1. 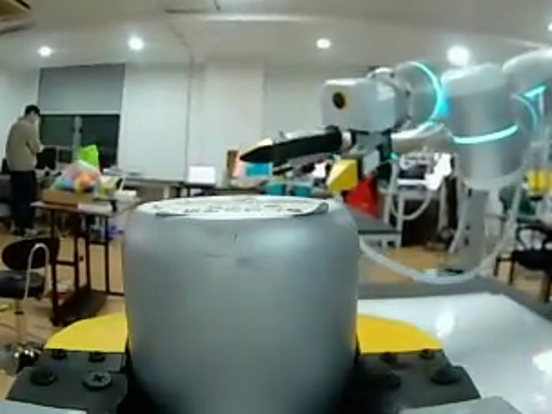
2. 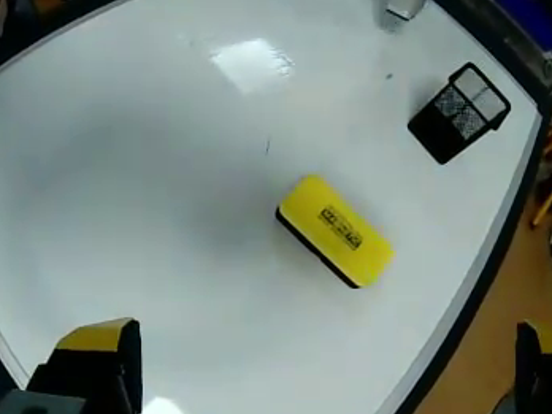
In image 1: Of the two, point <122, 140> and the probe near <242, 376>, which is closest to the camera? probe near <242, 376>
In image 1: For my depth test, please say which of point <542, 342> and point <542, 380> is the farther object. point <542, 342>
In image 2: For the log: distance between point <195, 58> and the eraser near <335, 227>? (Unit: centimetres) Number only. 25.2
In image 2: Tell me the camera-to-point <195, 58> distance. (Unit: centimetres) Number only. 35.9
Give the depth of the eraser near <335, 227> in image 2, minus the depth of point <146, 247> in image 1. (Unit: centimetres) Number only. 22.1
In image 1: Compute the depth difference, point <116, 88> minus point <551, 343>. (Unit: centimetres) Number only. 430.2
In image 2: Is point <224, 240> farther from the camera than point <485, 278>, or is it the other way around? point <485, 278>
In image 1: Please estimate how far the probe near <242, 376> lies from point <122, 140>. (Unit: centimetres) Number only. 516.9
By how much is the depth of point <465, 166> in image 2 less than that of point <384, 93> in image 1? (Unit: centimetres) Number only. 7.3
